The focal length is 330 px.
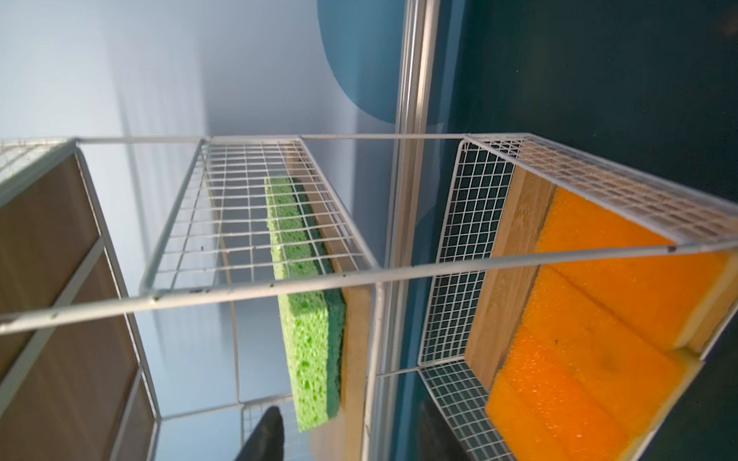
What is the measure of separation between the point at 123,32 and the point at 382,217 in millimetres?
378

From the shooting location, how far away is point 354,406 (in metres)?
0.156

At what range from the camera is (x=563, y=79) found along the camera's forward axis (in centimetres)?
32.0

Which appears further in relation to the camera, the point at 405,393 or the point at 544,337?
the point at 405,393

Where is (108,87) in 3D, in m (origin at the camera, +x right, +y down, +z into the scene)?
(-0.280, -0.144, 0.336)

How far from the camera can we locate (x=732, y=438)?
23.8 cm

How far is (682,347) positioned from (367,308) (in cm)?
24.0

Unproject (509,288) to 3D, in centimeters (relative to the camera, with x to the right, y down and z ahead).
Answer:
(15.6, 6.0, 39.1)

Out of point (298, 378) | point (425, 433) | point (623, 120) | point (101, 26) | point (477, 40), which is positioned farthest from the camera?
point (477, 40)

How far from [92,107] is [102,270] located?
0.197 m

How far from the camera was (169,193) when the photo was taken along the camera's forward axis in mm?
393

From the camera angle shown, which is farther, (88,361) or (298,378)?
(88,361)

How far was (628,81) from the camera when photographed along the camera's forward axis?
0.891 ft

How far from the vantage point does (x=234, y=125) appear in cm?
39.5

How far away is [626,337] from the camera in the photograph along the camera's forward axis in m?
0.257

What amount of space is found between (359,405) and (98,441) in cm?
21.4

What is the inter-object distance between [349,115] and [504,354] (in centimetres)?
33.7

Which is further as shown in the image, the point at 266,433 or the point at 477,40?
the point at 477,40

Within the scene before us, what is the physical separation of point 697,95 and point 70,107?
1.774ft

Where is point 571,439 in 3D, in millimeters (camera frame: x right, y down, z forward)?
(176, 172, 310)

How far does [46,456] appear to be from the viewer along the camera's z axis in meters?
0.169

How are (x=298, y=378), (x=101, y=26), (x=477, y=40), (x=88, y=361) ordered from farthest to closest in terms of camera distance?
(x=477, y=40), (x=101, y=26), (x=88, y=361), (x=298, y=378)

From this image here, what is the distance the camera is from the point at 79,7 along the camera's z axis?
1.003 ft
